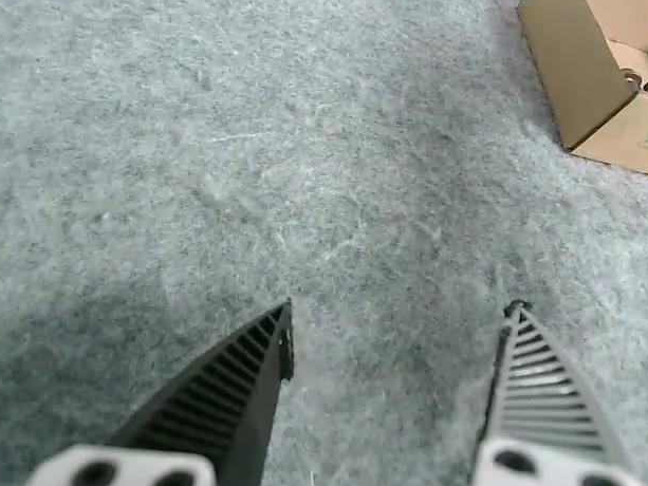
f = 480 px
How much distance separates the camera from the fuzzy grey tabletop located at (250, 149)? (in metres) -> 0.219 metres.
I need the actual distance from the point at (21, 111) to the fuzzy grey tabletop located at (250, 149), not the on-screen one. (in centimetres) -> 9.2 centimetres.
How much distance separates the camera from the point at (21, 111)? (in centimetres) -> 19.2 centimetres.
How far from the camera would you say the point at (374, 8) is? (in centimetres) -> 30.8 centimetres.
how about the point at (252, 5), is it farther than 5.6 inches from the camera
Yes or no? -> Yes.
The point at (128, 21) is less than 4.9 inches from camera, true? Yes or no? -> No.
